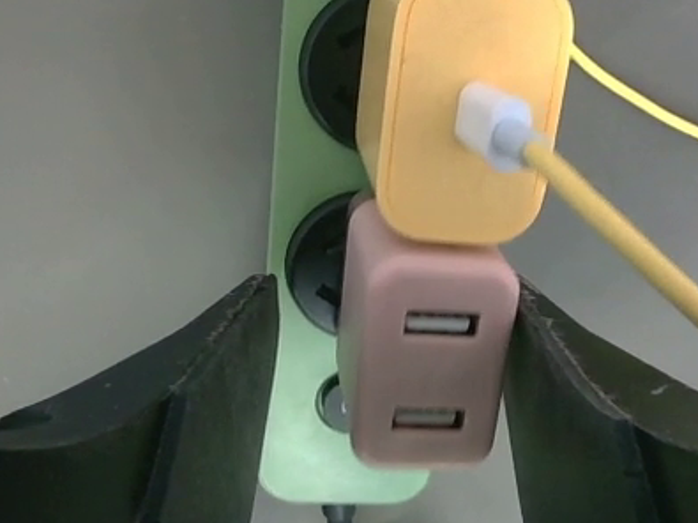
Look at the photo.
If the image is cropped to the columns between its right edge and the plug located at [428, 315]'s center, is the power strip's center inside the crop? No
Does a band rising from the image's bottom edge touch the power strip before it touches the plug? Yes
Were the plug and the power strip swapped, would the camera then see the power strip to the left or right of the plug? Right
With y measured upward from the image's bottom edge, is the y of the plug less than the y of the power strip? No
